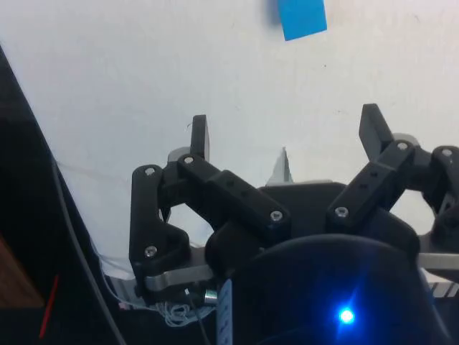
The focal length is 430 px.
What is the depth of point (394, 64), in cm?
60.1
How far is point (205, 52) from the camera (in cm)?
58.3
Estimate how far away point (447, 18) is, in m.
0.554
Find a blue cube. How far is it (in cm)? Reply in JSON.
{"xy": [301, 17], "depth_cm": 49.9}
